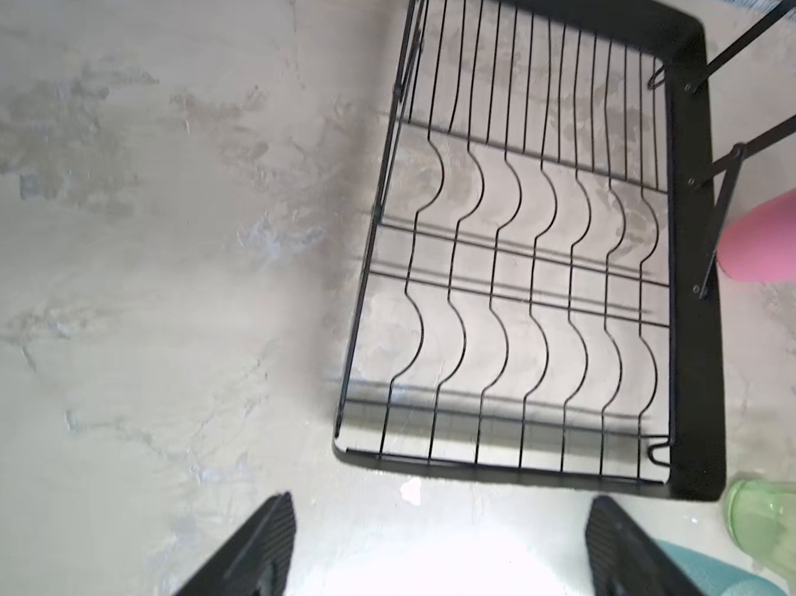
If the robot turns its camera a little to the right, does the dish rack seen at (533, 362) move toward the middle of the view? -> yes
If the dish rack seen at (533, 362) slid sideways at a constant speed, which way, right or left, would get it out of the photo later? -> left
